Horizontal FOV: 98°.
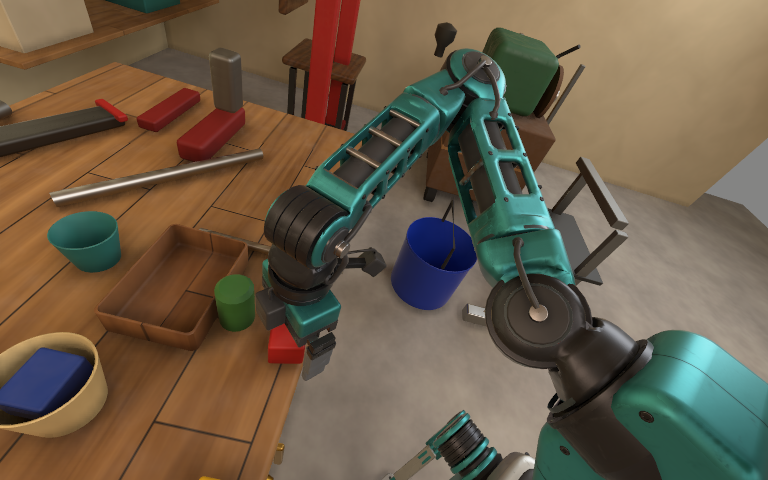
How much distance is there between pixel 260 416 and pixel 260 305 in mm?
187

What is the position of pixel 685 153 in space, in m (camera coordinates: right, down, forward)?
(2.736, -0.785, 3.046)

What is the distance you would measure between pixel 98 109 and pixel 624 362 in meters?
1.03

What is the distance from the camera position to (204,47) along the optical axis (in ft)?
9.72

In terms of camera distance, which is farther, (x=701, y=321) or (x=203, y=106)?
(x=701, y=321)

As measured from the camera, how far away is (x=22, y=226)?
54.2cm

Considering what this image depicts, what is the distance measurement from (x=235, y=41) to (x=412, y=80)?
5.128ft

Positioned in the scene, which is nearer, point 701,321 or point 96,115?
point 96,115

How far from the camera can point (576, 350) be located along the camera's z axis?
282 millimetres

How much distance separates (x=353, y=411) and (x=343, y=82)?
1840 millimetres

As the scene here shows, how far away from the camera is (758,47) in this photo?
96.78 inches

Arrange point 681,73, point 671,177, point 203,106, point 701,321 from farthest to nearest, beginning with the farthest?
point 671,177
point 681,73
point 701,321
point 203,106

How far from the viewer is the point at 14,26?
4.306ft

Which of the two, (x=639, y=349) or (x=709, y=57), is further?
(x=709, y=57)

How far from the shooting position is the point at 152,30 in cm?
276.7

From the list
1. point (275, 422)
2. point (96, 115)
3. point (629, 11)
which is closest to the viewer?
point (275, 422)

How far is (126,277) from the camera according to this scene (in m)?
0.48

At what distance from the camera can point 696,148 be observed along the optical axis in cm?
300.3

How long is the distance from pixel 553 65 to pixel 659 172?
225.0cm

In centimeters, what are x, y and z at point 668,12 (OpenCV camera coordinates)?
(202.6, -162.0, 239.0)

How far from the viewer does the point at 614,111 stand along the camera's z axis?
288.2 cm

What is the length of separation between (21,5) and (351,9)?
1.47 m

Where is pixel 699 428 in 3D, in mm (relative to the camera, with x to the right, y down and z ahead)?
(207, 124, 221)
